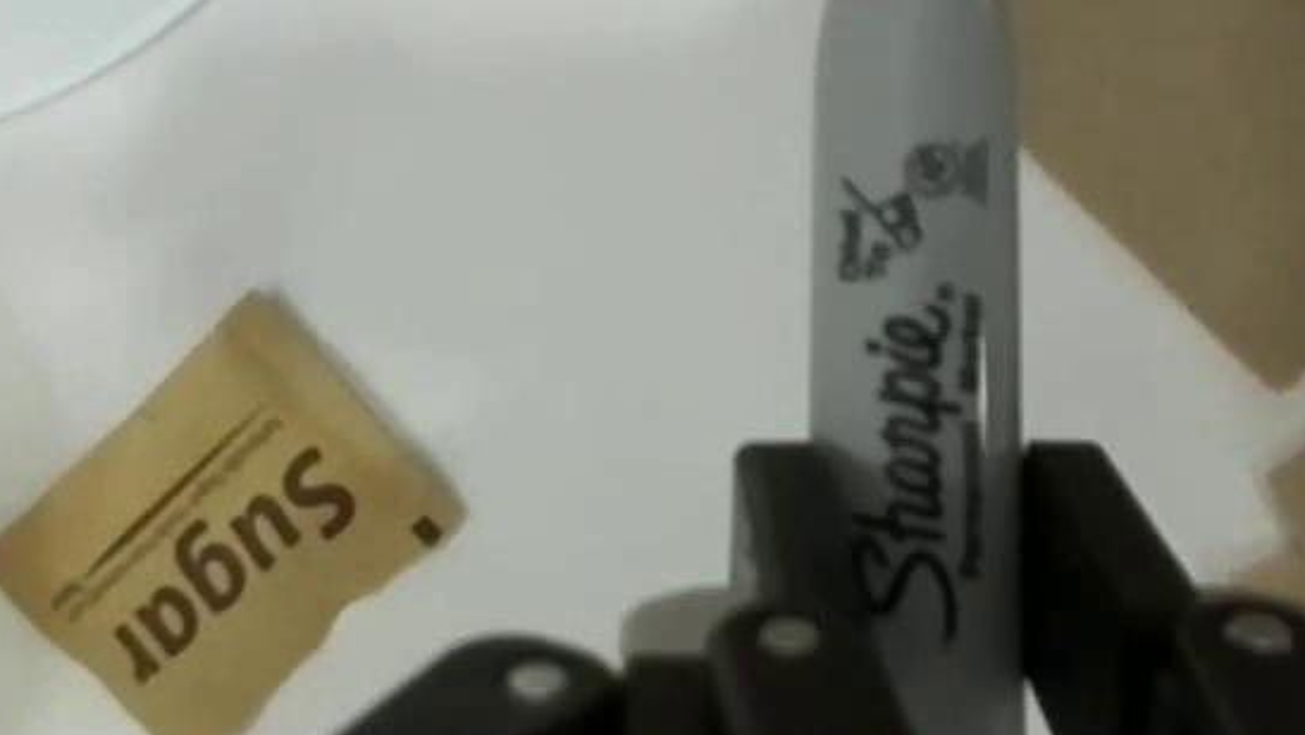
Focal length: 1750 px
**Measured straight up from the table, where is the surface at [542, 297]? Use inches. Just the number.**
0.0

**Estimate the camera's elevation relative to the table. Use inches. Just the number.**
10.2

